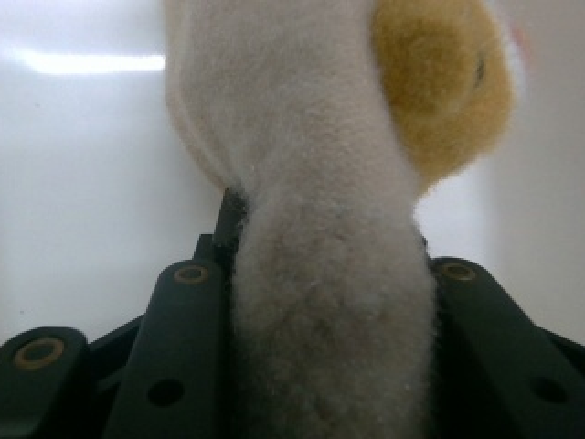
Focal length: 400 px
> Let me know the depth of the spot at pixel (275, 278). Measure in centimetres. Leave out the unit.
6.8
> How much more depth does the spot at pixel (478, 185) have than the spot at pixel (81, 103)? Measure in centimetres. Leave out the unit.
4.1
> What's the distance from my viewpoint to the spot at pixel (344, 158)? Measure in centimetres. Leave out the unit.
7.0
> Determine the distance from the spot at pixel (275, 278) to the spot at pixel (545, 99). Measure in centimetres. Leave out the unit.
17.4
> How far apart are the spot at pixel (578, 262) and the spot at pixel (344, 158) in real space, point to point? Measure in centimetres. Leave out the unit.
16.7
